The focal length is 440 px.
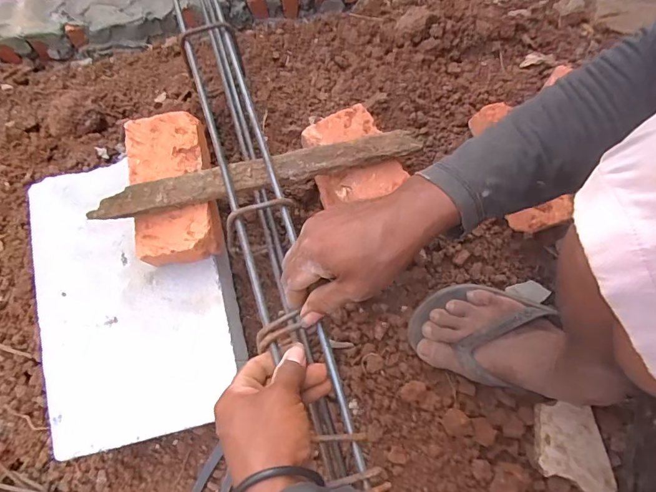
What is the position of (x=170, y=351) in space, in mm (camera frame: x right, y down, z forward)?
(-165, 110, 460)

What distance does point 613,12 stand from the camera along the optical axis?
78.4 centimetres

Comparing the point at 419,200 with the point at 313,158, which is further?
the point at 313,158

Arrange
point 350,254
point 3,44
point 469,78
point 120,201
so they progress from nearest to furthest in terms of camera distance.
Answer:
point 350,254 → point 120,201 → point 469,78 → point 3,44

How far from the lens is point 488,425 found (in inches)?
20.26

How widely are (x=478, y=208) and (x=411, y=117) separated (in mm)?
281

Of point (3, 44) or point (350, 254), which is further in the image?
point (3, 44)

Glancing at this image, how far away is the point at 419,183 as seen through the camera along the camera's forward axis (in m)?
0.33

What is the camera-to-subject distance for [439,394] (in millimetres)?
537

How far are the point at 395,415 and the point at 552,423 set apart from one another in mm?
178

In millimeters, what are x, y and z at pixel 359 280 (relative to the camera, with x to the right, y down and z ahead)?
(24, 25, 329)

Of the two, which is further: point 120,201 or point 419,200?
point 120,201

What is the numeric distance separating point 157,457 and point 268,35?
723 millimetres

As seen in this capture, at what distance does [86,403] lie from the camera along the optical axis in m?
0.45

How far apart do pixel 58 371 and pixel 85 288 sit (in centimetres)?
8.6

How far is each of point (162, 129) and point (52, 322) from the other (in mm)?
234

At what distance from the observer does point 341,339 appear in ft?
1.80

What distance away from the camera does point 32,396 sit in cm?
53.4

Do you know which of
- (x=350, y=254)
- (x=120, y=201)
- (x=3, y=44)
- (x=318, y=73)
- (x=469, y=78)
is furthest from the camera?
(x=3, y=44)

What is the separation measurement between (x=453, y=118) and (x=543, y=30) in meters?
0.23

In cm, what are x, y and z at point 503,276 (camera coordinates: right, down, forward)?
(22.0, 3.8, 55.1)

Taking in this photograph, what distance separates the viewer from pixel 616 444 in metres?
0.52

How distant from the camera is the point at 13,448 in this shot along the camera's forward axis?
52.6 centimetres
